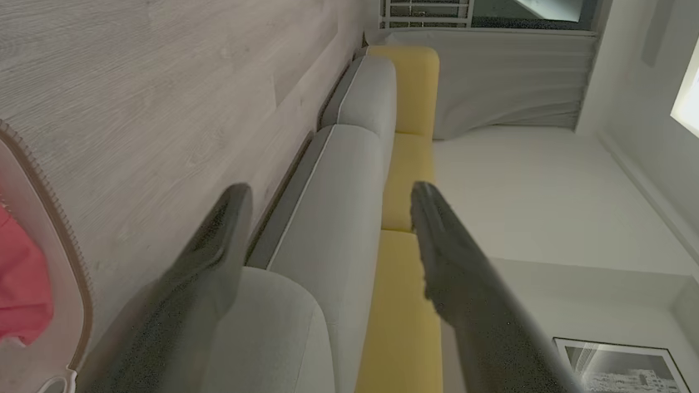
- Looking at this photo, what's the depth of pixel (357, 276), in feet? Round it.
= 4
- What's the range from the camera to pixel (424, 128), in feet? Round it.
= 11
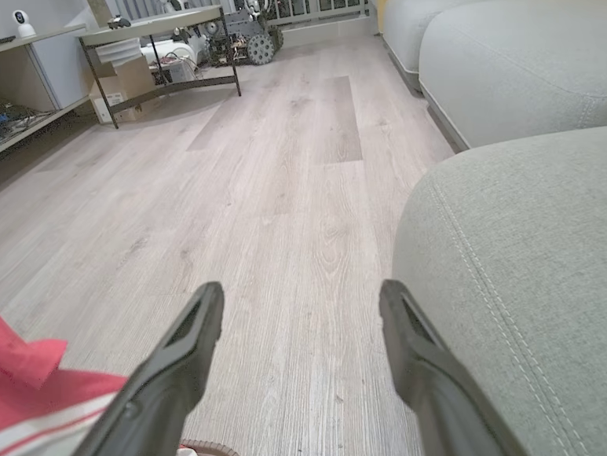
- Looking at this photo, what's the depth of pixel (342, 227), in feet? Round it.
= 3
- What's the range from the camera to pixel (328, 53), in feet? Round it.
= 10
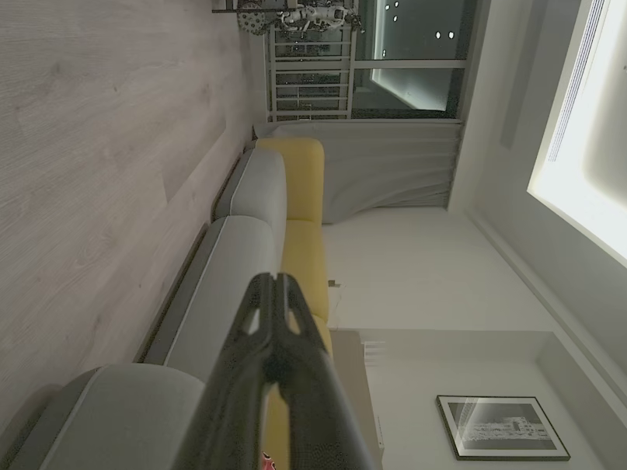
- Looking at this photo, what's the depth of pixel (465, 265), in feet? Round it.
= 11
- What's the range from the camera to pixel (74, 393), in feet? Round it.
= 2
